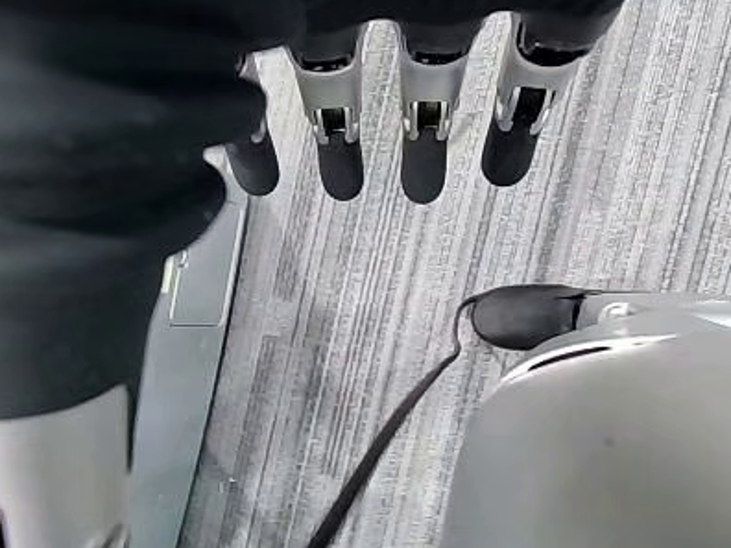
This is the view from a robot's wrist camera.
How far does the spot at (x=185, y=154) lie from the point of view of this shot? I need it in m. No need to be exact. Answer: 0.06 m or so.
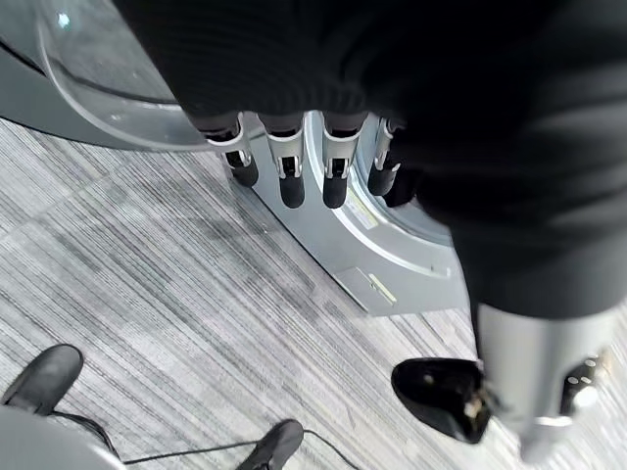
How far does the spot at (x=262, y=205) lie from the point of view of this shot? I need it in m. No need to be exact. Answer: 0.72 m or so.
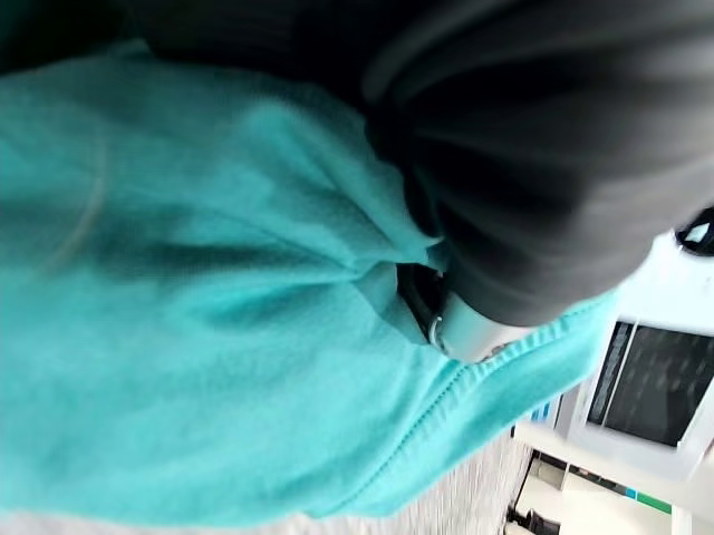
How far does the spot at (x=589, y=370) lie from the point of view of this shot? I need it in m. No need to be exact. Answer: 0.14 m or so.
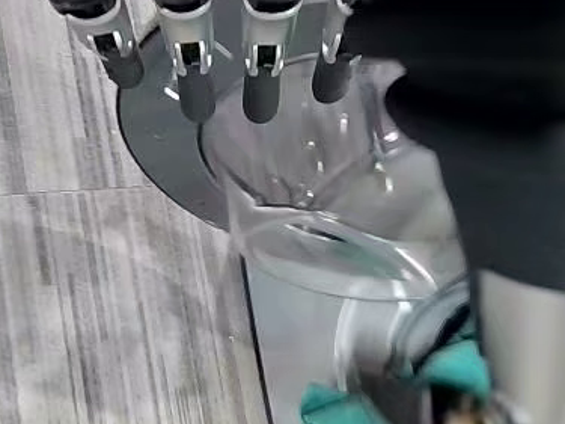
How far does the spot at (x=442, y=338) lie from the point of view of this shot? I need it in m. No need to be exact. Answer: 0.65 m or so.
